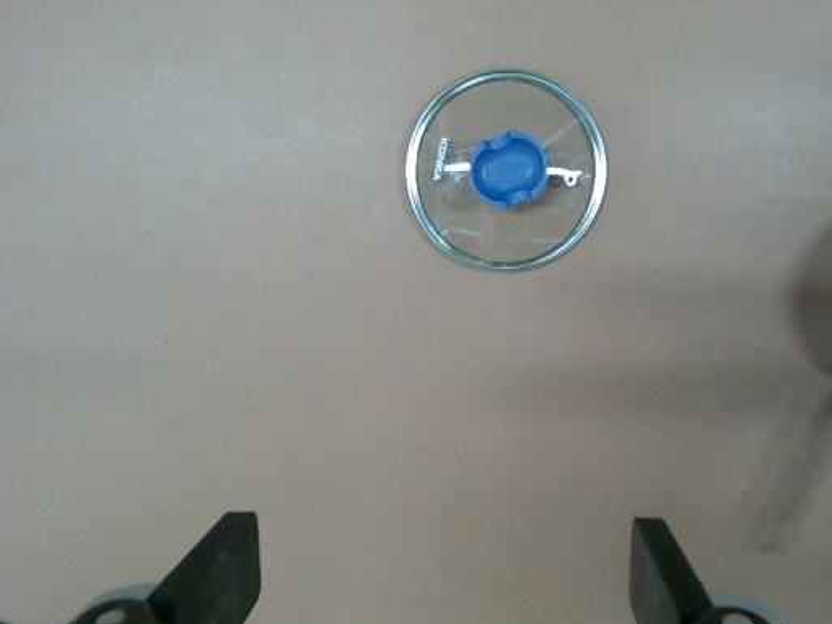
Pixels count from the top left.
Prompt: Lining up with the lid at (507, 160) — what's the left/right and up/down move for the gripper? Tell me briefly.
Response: That's 0.03 m to the right and 0.16 m up.

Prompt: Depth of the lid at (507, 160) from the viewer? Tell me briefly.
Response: I'd estimate 0.51 m.

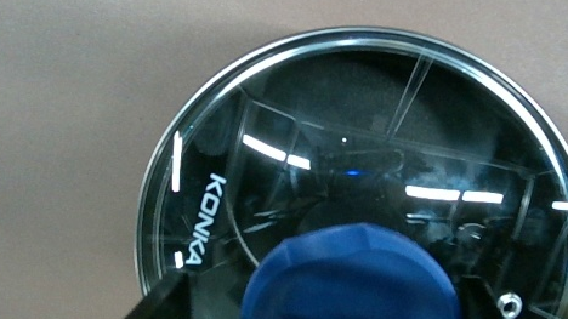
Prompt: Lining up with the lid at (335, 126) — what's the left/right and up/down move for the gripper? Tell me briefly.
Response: That's 0.00 m to the right and 0.06 m up.

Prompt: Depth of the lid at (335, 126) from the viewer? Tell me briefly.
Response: I'd estimate 0.20 m.

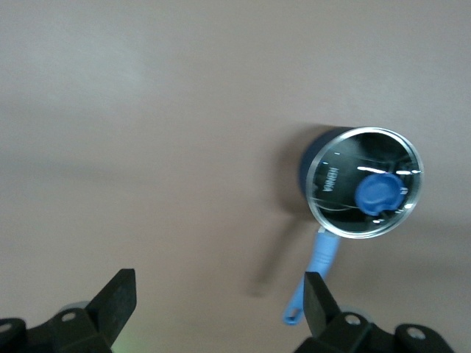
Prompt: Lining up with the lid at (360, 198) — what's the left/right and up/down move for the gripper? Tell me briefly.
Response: That's 0.18 m to the right and 0.01 m up.

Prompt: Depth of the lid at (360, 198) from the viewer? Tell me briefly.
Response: I'd estimate 0.40 m.

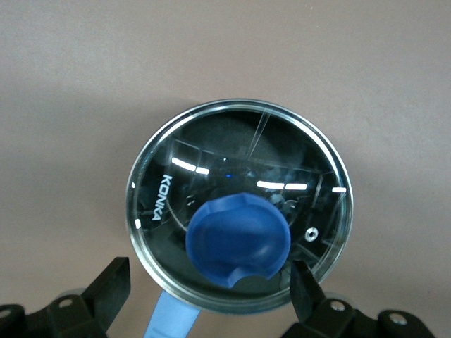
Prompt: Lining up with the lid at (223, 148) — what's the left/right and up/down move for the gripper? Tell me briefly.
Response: That's 0.01 m to the right and 0.08 m up.

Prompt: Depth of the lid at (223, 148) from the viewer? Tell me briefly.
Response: I'd estimate 0.25 m.

